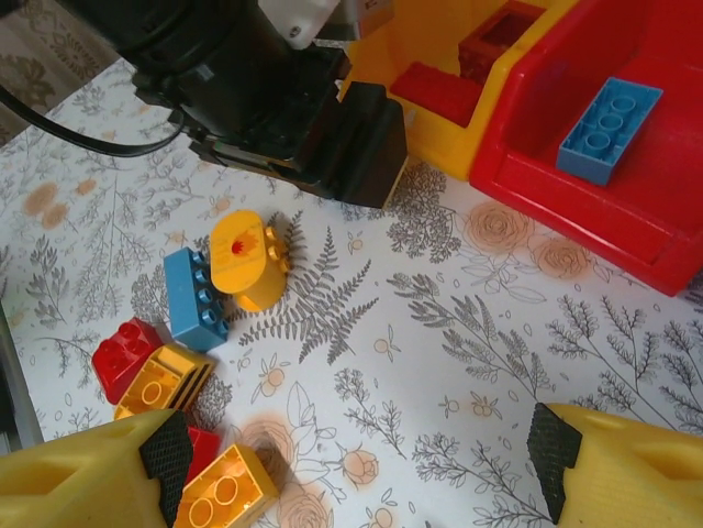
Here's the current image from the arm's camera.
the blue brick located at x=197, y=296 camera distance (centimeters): 26.8
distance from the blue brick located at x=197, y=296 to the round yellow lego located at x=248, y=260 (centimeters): 4.0
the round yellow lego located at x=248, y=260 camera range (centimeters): 26.8
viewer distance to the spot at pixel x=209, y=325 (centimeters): 26.6
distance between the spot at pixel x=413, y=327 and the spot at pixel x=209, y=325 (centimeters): 12.5
